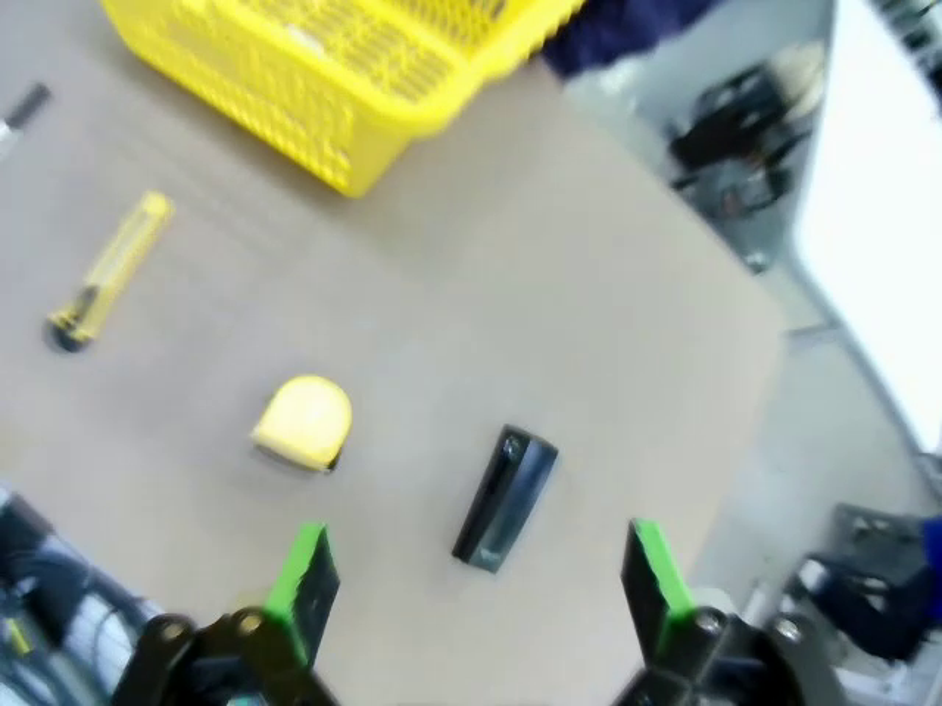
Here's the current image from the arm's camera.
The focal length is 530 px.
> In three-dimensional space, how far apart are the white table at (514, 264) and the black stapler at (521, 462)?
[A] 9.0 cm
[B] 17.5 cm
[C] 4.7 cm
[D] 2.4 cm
B
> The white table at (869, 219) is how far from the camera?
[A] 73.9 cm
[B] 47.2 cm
A
